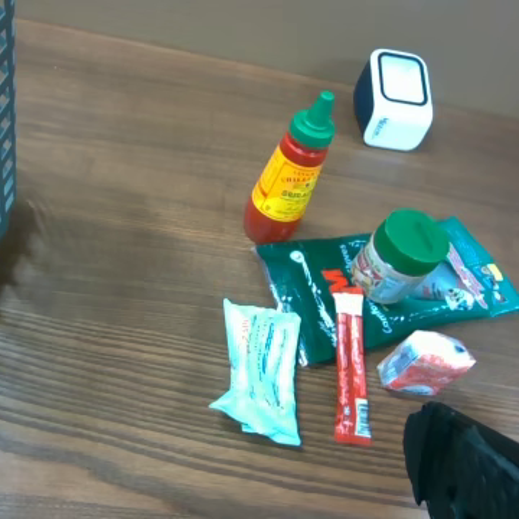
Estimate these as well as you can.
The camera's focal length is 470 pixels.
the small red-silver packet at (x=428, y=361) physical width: 7.8 cm
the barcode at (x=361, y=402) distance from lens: 42.4 cm
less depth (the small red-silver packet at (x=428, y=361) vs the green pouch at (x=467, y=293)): The small red-silver packet
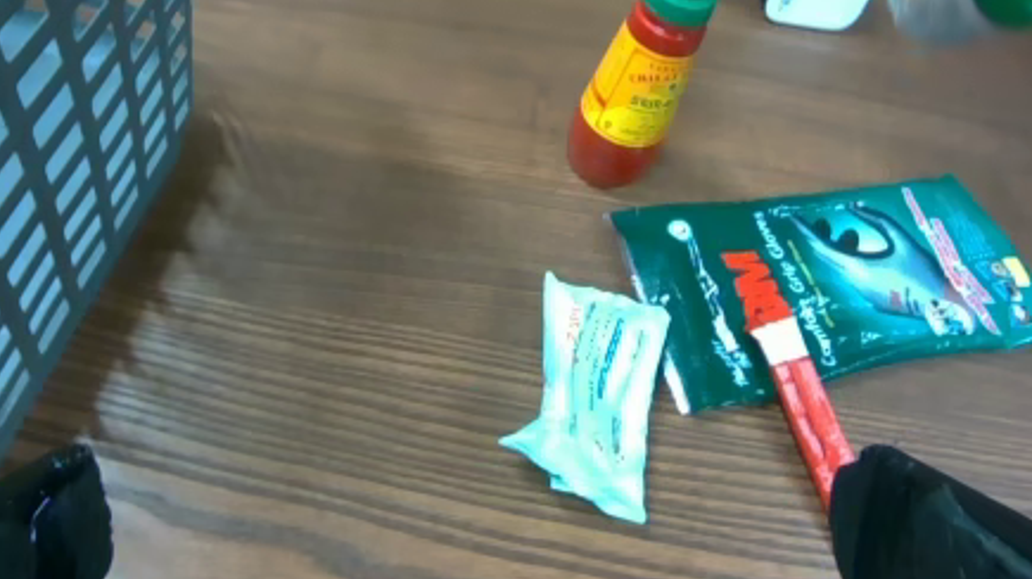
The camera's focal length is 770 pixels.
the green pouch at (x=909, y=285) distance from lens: 50.6 cm
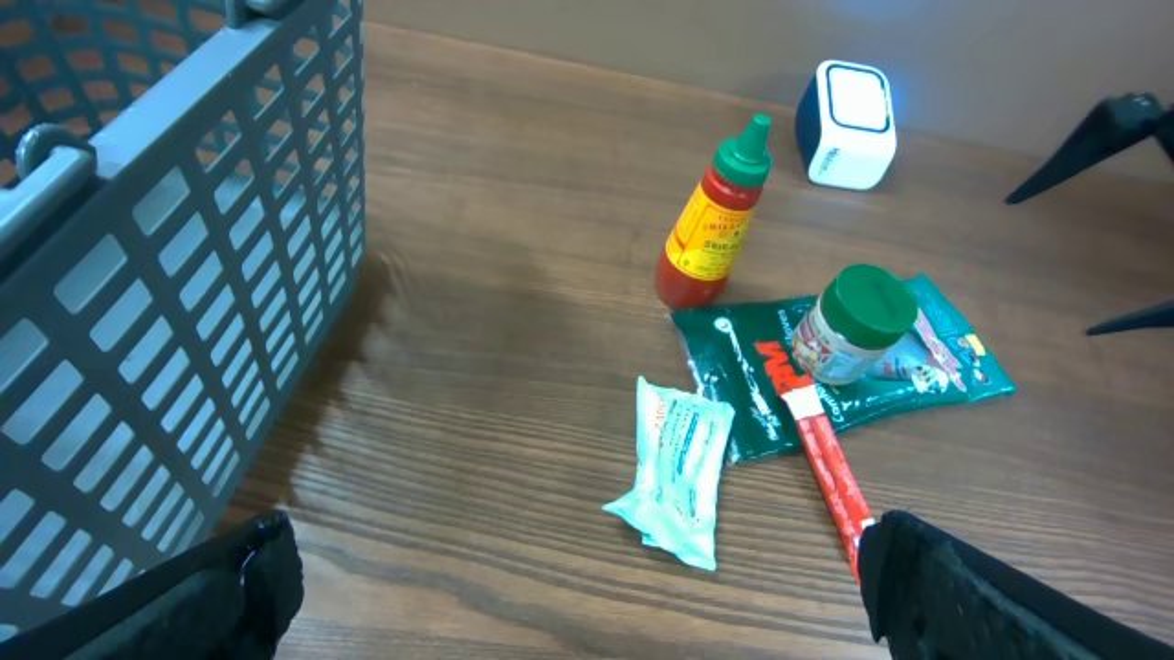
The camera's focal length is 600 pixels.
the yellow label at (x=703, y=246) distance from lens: 46.9 cm
